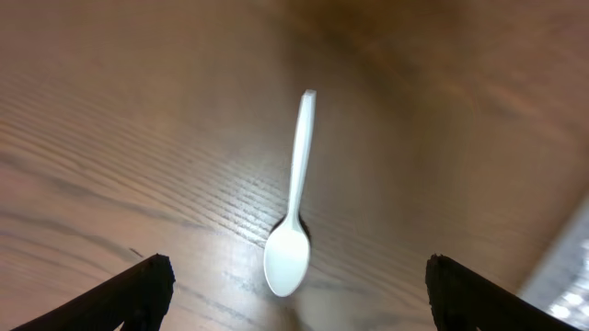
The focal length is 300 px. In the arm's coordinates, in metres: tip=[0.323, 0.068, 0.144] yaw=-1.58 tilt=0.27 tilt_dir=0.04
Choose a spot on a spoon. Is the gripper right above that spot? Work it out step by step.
Spoon: pixel (287, 249)
Spot straight below the gripper: (298, 172)
Offset right in the picture: about -0.008 m
Offset up in the picture: about -0.068 m
Picture right, in the arm's axes = (cos(yaw), sin(yaw)) = (cos(-1.58), sin(-1.58)) = (-0.009, -1.000)
Picture up, in the arm's axes = (-sin(yaw), cos(yaw)) = (1.000, -0.009)
Move = offset right * picture right + offset up * picture up = -0.008 * (-0.009, -1.000) + (-0.068) * (1.000, -0.009) = (-0.068, 0.009) m
Target = tip + move = (0.323, 0.068) + (-0.068, 0.009) = (0.255, 0.077) m
Length of the move = sqrt((-0.068)^2 + 0.009^2) = 0.069 m
Lined up (within 0.02 m)? 0.069 >= 0.02, so no
